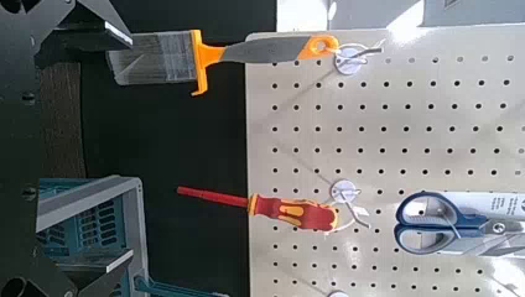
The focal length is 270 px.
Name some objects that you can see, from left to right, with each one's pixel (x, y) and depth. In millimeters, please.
1. blue plastic crate: [103, 225], 305 mm
2. orange and gray paintbrush: [159, 57], 265 mm
3. red screwdriver: [303, 214], 290 mm
4. white hook: [342, 191], 371 mm
5. white hook: [349, 57], 341 mm
6. blue handled scissors: [427, 222], 279 mm
7. white pegboard: [440, 108], 345 mm

